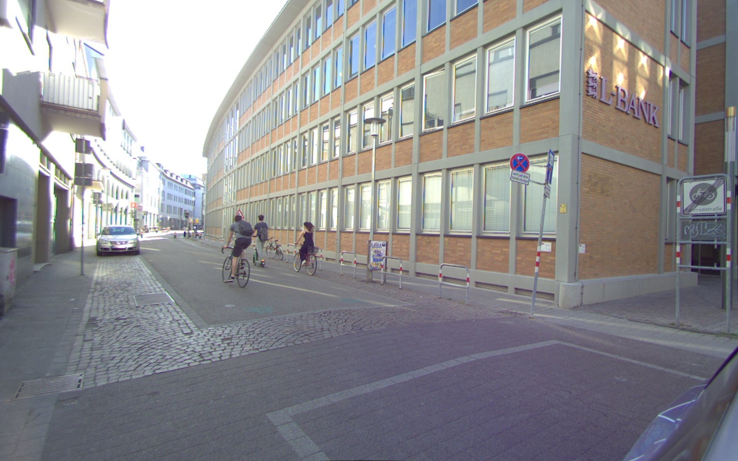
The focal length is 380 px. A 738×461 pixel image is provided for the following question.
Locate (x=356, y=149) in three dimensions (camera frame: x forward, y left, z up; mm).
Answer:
(16060, 306, 3103)

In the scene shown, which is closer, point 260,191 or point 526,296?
point 526,296

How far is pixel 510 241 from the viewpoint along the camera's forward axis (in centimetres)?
986

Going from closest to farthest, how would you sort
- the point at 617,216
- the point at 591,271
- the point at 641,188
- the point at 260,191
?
the point at 591,271 → the point at 617,216 → the point at 641,188 → the point at 260,191

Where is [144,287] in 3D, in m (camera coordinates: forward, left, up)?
(8.97, 5.17, -1.40)

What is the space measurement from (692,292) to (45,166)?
1945cm

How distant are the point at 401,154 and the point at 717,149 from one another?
1425 centimetres

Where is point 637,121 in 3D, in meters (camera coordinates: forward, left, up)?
(10.56, -7.56, 2.78)

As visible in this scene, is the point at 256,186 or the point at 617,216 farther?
the point at 256,186

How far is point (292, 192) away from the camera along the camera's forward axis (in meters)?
21.9

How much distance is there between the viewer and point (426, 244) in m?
12.4

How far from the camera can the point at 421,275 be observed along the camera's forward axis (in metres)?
12.5

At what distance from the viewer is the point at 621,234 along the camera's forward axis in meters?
10.0

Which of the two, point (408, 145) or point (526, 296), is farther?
point (408, 145)

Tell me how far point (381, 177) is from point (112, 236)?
44.0 ft

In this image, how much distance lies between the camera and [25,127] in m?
9.03

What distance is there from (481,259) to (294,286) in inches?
203

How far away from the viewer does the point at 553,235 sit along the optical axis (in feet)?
29.5

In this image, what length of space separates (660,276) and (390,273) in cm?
794

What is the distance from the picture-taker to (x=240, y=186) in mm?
33292

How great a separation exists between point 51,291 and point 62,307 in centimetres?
204

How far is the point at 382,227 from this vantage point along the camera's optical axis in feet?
48.3

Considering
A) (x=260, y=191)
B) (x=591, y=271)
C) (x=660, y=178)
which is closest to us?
(x=591, y=271)
